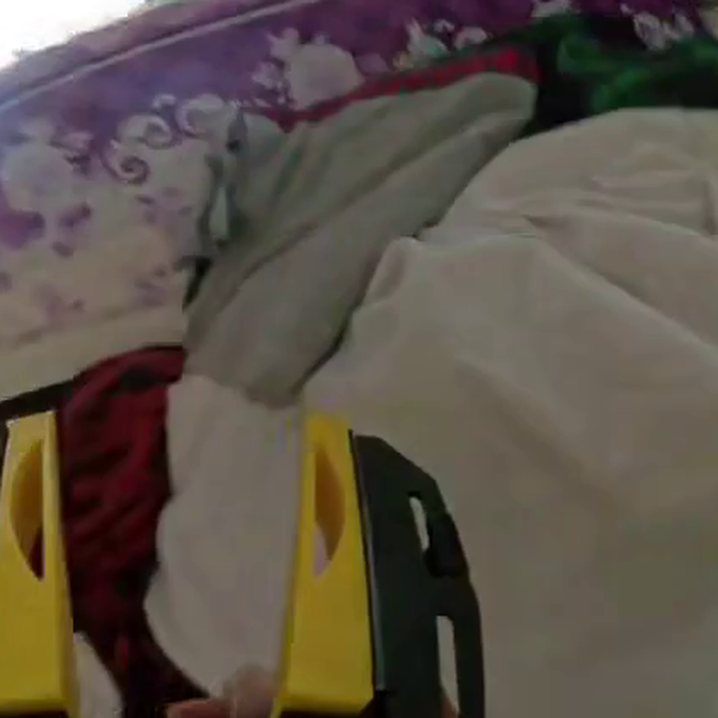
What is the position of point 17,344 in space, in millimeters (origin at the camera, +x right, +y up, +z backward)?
(-462, 32, -537)

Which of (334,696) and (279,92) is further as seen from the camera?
(279,92)

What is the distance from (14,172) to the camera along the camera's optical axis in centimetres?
45.0

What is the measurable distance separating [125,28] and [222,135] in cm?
17.8

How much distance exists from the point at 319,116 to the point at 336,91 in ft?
0.141

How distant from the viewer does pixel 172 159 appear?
51.3cm

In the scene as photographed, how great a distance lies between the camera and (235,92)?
504mm

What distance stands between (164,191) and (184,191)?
2.5 cm

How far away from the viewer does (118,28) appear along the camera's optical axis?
1.443ft

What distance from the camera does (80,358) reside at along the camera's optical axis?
57.2cm

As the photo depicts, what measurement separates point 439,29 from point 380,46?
85mm

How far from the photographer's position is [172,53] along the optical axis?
0.462 meters

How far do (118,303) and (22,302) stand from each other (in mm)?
134

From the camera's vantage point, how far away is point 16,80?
41.1 centimetres

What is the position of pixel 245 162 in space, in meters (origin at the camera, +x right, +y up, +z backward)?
(-0.115, 0.224, -0.509)

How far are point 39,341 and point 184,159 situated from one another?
0.318 meters

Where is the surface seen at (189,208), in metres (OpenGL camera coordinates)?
(-0.197, 0.190, -0.546)

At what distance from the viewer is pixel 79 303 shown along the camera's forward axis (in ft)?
1.795

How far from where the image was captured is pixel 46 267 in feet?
1.682
